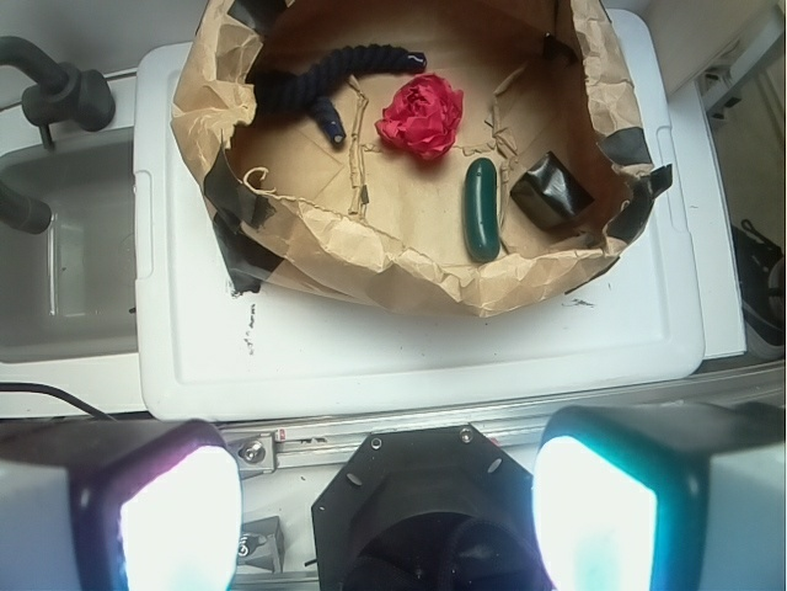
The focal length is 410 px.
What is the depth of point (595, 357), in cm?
28.8
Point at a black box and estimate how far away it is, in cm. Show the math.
Location: (553, 191)
Edge pixels: (528, 171), (571, 218)
Apparent span = √((571 - 528)² + (218 - 171)²) = 64 px
Physical span ≈ 4.0 cm
Distance = focal length · physical span / apparent span = 410 · 4.0 / 64 = 25.6 cm
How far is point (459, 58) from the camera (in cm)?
30.0
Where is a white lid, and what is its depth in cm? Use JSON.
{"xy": [405, 357], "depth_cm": 29.1}
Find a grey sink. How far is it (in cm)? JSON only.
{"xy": [62, 271], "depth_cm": 32.6}
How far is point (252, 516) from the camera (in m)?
0.284
